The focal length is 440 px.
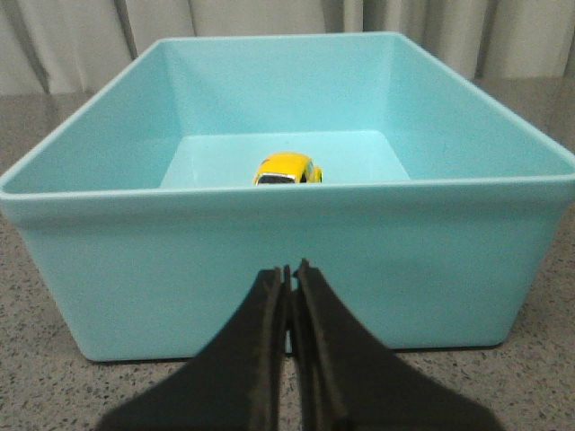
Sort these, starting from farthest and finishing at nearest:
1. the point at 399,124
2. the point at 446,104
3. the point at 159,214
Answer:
the point at 399,124
the point at 446,104
the point at 159,214

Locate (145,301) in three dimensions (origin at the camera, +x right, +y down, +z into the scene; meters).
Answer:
(-0.064, 0.048, 0.199)

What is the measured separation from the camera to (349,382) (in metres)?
0.066

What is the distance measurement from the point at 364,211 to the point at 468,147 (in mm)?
138

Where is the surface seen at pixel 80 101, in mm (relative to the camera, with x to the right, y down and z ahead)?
(-287, -131, 614)

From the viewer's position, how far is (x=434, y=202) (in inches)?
6.89

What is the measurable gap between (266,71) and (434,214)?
0.315 m

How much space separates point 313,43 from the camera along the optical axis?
44.1 cm

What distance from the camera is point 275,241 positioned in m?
0.183

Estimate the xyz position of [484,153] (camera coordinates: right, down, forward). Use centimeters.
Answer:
(11.4, -2.4, 25.8)

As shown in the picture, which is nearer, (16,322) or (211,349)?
(211,349)

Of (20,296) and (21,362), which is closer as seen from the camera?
(21,362)

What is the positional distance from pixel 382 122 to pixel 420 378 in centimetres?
43.1

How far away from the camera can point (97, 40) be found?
607 millimetres

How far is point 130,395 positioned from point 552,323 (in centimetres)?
22.3

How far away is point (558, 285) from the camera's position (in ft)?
0.885

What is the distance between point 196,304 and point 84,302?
4.9 centimetres

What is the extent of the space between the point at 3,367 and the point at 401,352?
7.98 inches

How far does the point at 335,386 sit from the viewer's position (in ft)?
0.214

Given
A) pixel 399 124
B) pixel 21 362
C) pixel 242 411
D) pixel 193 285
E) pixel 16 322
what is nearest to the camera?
pixel 242 411

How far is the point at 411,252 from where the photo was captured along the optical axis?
0.622ft

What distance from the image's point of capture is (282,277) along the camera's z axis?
115 millimetres

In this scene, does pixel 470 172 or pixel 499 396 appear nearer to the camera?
pixel 499 396
